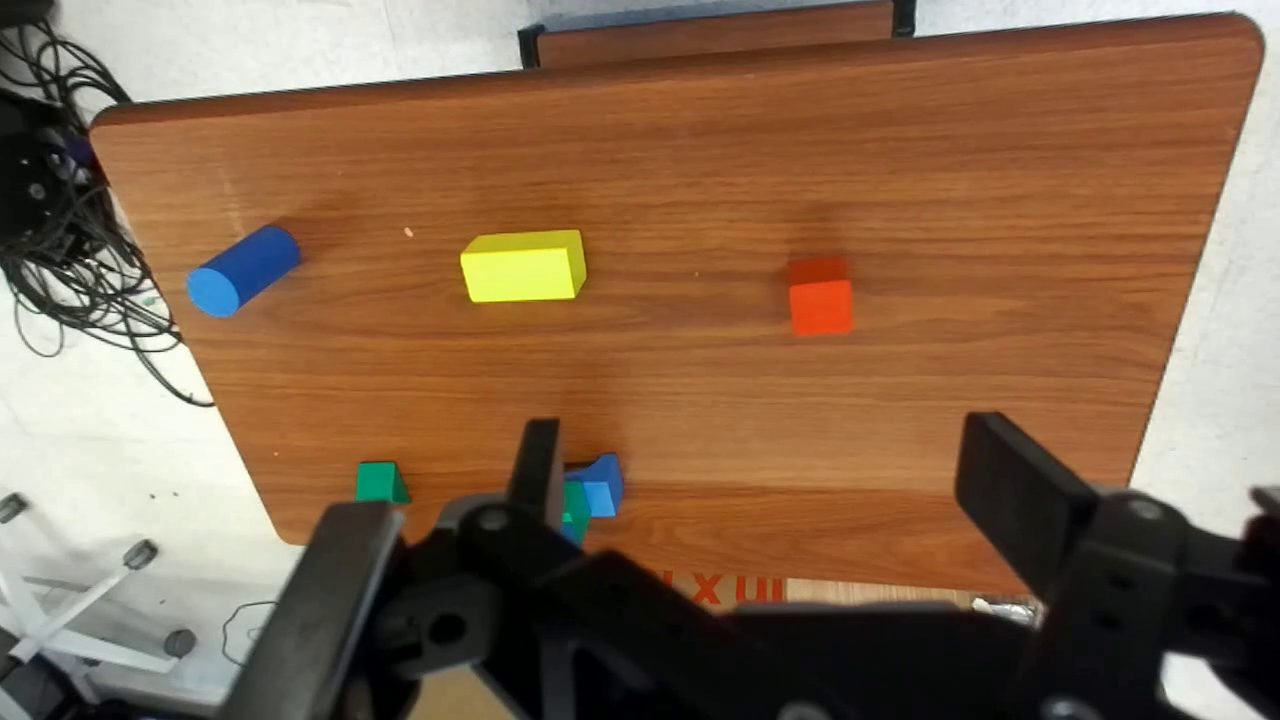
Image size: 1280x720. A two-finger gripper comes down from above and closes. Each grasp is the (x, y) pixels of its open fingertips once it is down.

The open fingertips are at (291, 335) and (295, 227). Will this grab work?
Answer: No

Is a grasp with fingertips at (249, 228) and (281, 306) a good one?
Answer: Yes

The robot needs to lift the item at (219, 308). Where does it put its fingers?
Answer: [[213, 232], [278, 305]]

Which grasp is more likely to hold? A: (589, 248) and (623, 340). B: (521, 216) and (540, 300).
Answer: B

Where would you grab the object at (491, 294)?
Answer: [[520, 209], [546, 307]]

